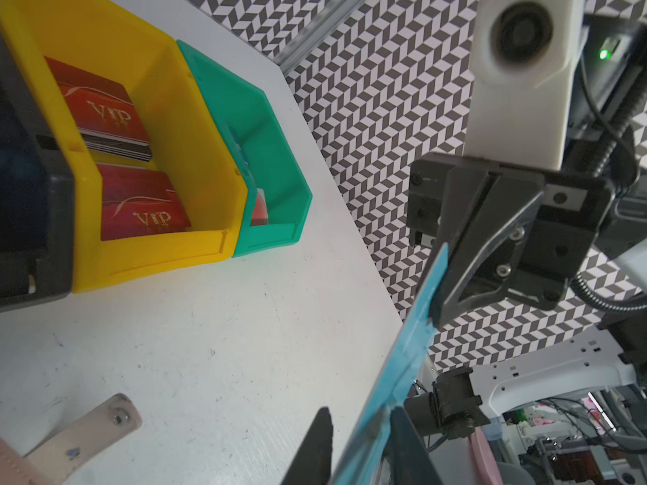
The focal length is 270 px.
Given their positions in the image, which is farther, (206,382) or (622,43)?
(206,382)

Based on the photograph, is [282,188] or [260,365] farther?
[282,188]

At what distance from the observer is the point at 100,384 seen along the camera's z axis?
18.4cm

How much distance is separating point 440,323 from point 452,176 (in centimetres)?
7.1

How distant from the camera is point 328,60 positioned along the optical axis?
0.730m

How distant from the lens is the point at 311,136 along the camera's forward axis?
71.3 cm

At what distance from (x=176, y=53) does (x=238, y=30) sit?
420 mm

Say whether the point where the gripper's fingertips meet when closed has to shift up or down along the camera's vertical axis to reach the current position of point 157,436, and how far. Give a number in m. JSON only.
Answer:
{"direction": "down", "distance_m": 0.072}

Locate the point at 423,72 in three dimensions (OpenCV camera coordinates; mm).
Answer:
(243, -378, 653)

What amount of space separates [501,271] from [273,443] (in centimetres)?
25.7

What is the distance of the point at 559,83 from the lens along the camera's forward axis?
4.51 inches

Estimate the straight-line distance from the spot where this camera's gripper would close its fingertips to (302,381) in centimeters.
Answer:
26.2

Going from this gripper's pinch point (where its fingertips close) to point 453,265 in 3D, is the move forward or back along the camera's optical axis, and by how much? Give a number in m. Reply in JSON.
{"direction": "forward", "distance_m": 0.023}

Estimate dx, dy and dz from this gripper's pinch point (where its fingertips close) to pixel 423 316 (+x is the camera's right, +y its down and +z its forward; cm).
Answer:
(3.3, -2.7, 1.6)

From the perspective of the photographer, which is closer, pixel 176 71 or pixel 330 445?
pixel 330 445

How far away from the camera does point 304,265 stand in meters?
0.442

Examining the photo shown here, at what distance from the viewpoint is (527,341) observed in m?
0.627

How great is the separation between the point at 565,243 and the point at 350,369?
36.1 centimetres

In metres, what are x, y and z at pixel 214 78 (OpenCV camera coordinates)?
(-0.112, -0.161, 0.310)

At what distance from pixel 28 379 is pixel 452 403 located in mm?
452

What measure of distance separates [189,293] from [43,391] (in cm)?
10.8

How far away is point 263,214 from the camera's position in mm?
359

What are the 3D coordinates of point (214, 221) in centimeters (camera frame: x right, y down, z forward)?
(-10.2, -1.7, 27.2)

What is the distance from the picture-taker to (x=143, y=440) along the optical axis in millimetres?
187

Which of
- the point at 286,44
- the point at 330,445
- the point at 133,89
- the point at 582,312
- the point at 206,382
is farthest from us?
the point at 286,44

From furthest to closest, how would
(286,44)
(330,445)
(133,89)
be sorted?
(286,44), (133,89), (330,445)

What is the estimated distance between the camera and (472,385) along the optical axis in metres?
0.393
